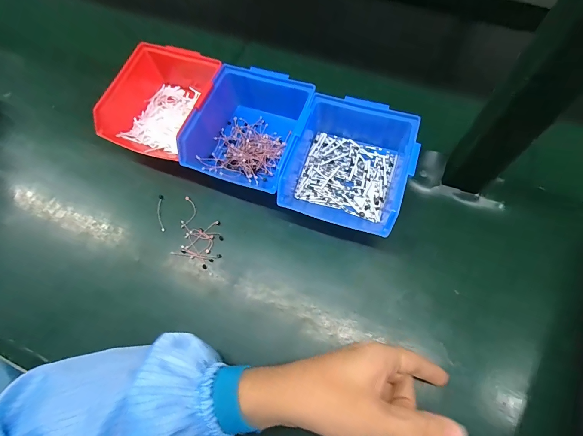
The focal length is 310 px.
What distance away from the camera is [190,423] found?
0.223m

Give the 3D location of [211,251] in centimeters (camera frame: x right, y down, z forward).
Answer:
(-9.1, 3.8, 35.7)

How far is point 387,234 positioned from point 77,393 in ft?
0.969

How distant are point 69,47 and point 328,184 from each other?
0.795 metres

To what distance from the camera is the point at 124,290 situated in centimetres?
35.3

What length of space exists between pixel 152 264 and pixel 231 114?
21.5 cm

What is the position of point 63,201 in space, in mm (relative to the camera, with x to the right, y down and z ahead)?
(-284, -21, 391)

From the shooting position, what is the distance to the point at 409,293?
33.4 centimetres

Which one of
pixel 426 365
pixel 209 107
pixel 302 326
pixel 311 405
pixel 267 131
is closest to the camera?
pixel 311 405

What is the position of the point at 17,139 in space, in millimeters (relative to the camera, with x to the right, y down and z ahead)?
(-372, -107, 427)

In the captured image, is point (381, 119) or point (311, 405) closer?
point (311, 405)

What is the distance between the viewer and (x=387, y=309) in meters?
0.327

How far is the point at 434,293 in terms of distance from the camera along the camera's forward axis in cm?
33.1

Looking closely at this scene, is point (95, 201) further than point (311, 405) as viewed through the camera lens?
Yes

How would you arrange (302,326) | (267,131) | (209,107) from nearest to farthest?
(302,326)
(209,107)
(267,131)

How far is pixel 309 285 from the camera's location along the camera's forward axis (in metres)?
0.340

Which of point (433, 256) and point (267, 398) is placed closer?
point (267, 398)

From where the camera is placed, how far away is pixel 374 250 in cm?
35.6

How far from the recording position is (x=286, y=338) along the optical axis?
31.9 cm

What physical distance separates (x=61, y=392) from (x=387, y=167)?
1.249 ft

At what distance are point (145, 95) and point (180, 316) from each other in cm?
29.5

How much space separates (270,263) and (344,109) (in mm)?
196

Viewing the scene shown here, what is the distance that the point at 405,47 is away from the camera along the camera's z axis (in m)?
0.716
